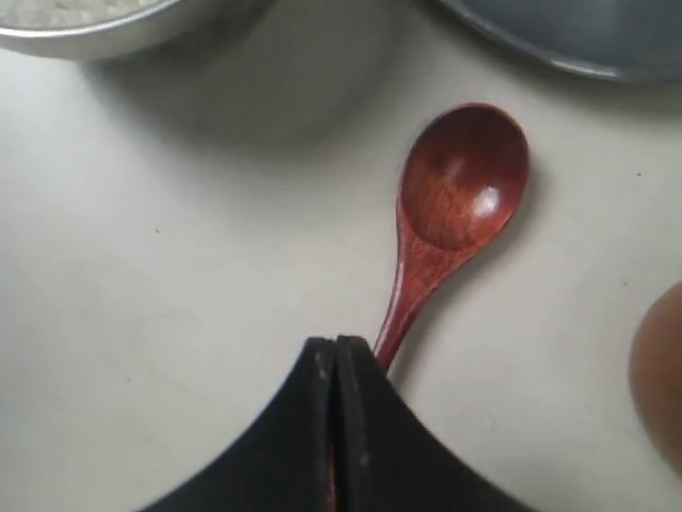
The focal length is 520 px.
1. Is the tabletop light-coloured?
Yes, the tabletop is light-coloured.
2. point (x=31, y=370) or point (x=263, y=474) nearer to camera
Reply in plain English.
Point (x=263, y=474) is nearer.
3. Point (x=71, y=336) or the point @ (x=661, y=373), farther from camera? Reply in plain English.
The more distant is point (x=71, y=336).
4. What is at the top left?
A metal bowl of white grains
5. Please compute the straight-line distance between point (x=263, y=474) and the point @ (x=661, y=373). (Unit: millimeters) Reply in plain English.
Approximately 122 mm.
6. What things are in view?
Wooden spoon, bowl of white grains, grey round-edged object, brown rounded object, black gripper
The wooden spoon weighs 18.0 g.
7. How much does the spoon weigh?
18.0 g
